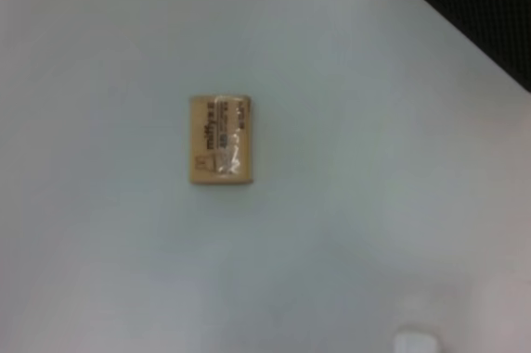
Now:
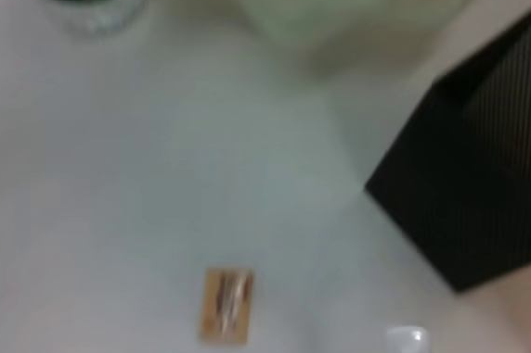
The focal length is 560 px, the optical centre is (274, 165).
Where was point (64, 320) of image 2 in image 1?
[29, 178]
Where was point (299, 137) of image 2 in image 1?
out of view
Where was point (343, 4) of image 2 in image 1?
out of view
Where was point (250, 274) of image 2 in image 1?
[245, 97]
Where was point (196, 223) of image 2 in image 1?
[173, 44]
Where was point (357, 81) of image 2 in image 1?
out of view
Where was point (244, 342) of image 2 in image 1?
[250, 183]
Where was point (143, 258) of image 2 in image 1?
[113, 95]
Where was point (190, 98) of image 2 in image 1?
out of view
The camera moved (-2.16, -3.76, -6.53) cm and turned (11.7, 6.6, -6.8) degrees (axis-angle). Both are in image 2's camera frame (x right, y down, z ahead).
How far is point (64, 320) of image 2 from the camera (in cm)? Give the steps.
Match in image 1: (29, 178)
Lens distortion: small
Without the rotation = (29, 178) rotated by (-11.7, -6.6, 6.8) degrees = (-66, 263)
Parallax in x = -66 - 64 = -130 px
Pixels from centre = -66 - 274 = -340 px
Depth = (focal length * move right - pixels from centre * move ahead) / parallax = (560 * (-2.16) - (-340) * (-6.53)) / (-130) = (-1209.6 - 2220.2) / (-130) = -3429.8 / (-130) = 26.4 cm
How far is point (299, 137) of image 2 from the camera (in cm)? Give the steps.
Match in image 1: out of view, so can't triangulate
Estimated depth ~ 30.3 cm
